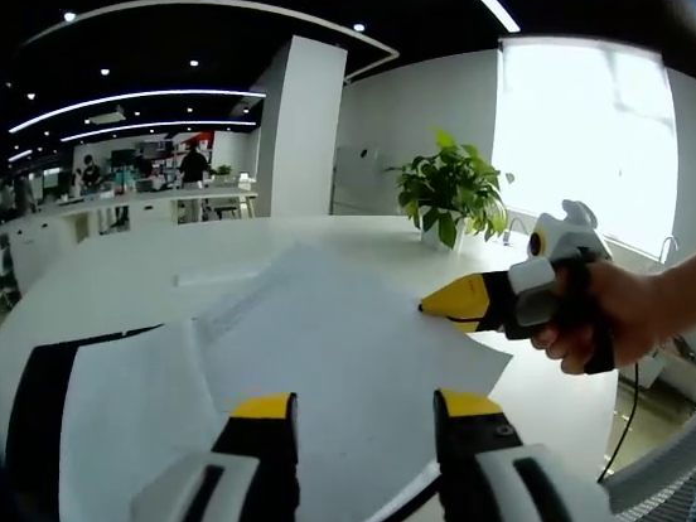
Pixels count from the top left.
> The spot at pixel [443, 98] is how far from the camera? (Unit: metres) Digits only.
2.42
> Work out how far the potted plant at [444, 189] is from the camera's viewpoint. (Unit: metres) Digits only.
0.71
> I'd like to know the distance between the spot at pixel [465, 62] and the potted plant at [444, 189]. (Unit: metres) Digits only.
2.58
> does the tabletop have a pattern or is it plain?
The tabletop is plain white with no obvious pattern.
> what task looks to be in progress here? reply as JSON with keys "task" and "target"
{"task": "handling or arranging sheets with hand-held grippers", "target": "white paper-like or cloth-like sheets on the table"}
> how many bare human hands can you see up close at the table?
There is one bare hand visible up close.
